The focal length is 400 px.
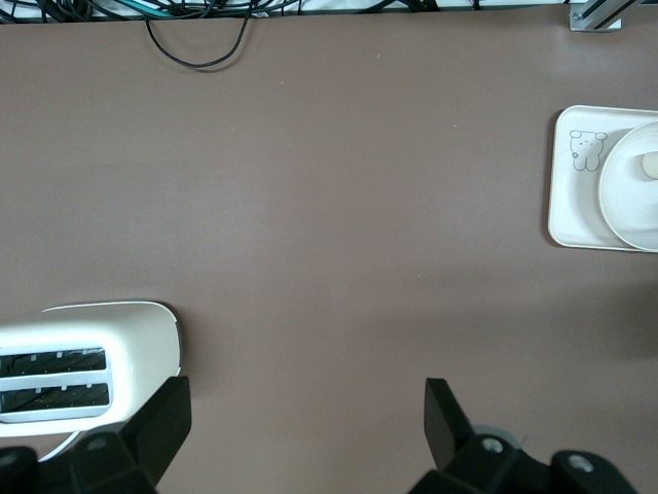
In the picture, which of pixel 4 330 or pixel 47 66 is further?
pixel 47 66

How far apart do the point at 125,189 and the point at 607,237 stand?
753 millimetres

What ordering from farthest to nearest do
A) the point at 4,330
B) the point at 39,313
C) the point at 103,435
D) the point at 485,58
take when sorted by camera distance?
1. the point at 485,58
2. the point at 39,313
3. the point at 4,330
4. the point at 103,435

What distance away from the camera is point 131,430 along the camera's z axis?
11.5 centimetres

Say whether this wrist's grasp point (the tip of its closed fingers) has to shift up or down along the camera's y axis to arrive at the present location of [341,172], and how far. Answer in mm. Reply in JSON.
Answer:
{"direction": "up", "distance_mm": 184}

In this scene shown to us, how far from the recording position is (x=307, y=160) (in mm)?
614

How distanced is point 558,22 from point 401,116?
0.292 meters

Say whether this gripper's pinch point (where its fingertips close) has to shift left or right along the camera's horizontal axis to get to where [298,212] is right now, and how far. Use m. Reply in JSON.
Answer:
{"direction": "left", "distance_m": 0.041}

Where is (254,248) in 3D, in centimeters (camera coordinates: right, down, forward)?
(-12.0, -0.4, 61.4)

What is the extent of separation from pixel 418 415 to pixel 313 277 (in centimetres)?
27.4

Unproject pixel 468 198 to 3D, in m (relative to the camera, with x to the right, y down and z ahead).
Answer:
(0.213, -0.083, 0.622)

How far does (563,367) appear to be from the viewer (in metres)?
0.630

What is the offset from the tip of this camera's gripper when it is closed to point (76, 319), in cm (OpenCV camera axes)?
(-30.7, 2.2, 32.6)

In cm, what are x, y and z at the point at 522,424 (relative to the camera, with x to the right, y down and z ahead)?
(30.3, 27.6, 62.9)

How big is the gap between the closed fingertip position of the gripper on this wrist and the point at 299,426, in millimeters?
503

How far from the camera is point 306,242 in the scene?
616mm

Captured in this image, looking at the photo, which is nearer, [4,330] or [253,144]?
[4,330]

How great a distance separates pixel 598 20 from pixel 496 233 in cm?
35.1

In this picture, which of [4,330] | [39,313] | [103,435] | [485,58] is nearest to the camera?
[103,435]

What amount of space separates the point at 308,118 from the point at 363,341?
0.354 m

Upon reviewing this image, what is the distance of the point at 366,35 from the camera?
0.614 metres

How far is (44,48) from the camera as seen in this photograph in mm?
599

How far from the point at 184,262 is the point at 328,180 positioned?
25.5cm

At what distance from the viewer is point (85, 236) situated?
1.985ft

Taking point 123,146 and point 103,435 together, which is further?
point 123,146

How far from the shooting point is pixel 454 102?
619 millimetres

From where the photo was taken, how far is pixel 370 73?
0.615m
